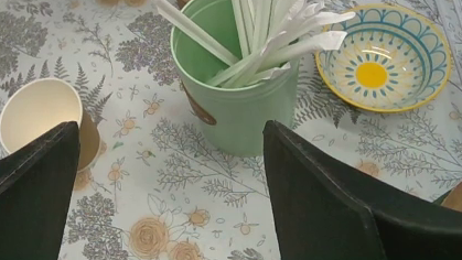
Question: Which way to the cup at 44,104 from the tool tip, left or right? Reply in plain English.
Answer: To bring the tool in line with the cup at 44,104, nudge it left.

Question: you're the gripper. is the small patterned bowl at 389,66 less than 20 cm from your fingertips?
Answer: No.

Question: Along the tool's pointing axis, how far past the tip is the cup at 44,104? Give it in centimeters. Roughly is fine. Reply in plain English.
Answer: Depth-wise, along the approach, the cup at 44,104 lies in front of the fingers by 19 cm.

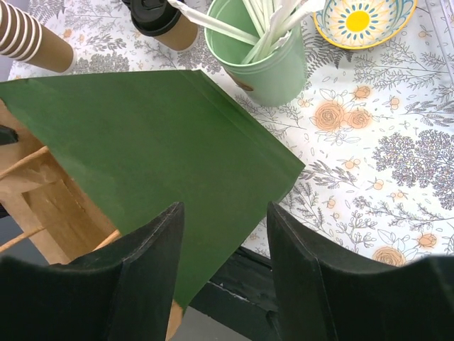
Question: Which way to the black lid at 154,17 from the tool tip, left or right? Reply in plain English.
Answer: To bring the tool in line with the black lid at 154,17, nudge it left.

Question: you're the gripper. is the patterned bowl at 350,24 less than 17 cm from your fingertips?
Answer: No.

Question: Along the tool's pointing axis, how far past the tip is the black lid at 154,17? Give it in centimeters. Roughly is fine. Reply in plain English.
Answer: Depth-wise, along the approach, the black lid at 154,17 lies in front of the fingers by 35 cm.

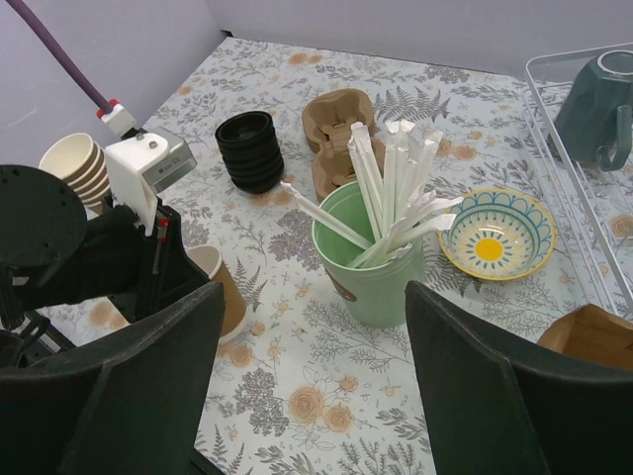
Question: Which way to the cup at 372,292 from the tool tip, left or right? Reply in plain English.
Answer: To bring the tool in line with the cup at 372,292, nudge it right.

Question: you're the gripper. is the small patterned bowl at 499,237 less than 31 cm from your fingertips?
Answer: No.

Question: Along the tool's pointing axis, how far past the tip is the cup at 372,292? Give it in centimeters. Roughly is fine. Reply in plain English.
Answer: Depth-wise, along the approach, the cup at 372,292 lies in front of the fingers by 13 cm.

